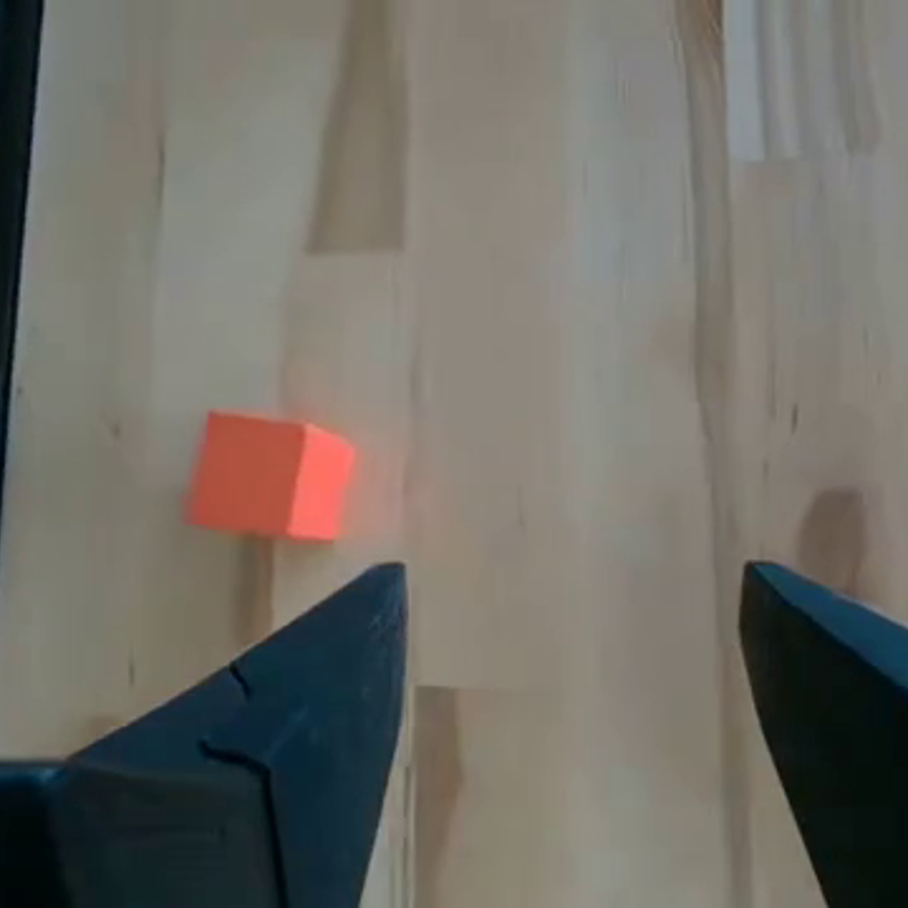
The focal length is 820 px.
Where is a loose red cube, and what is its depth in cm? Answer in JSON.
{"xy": [268, 477], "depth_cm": 20.7}
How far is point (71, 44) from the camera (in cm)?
27.5
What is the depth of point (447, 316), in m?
0.235
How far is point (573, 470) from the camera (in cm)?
22.3
